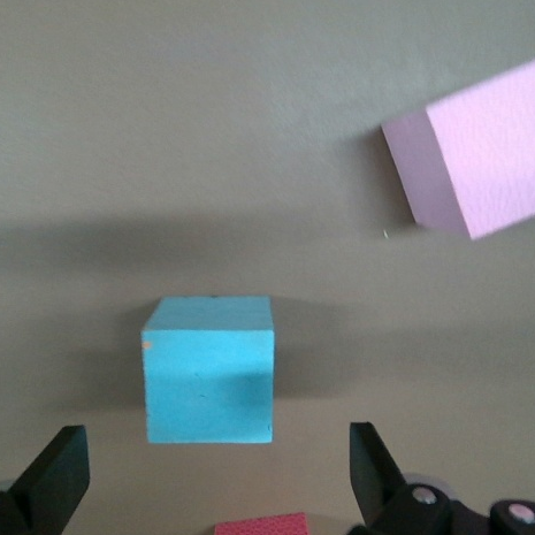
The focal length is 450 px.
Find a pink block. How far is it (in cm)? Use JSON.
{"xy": [501, 152], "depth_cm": 18.7}
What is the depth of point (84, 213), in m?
0.253
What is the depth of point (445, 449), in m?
0.279
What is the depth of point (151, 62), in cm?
23.6
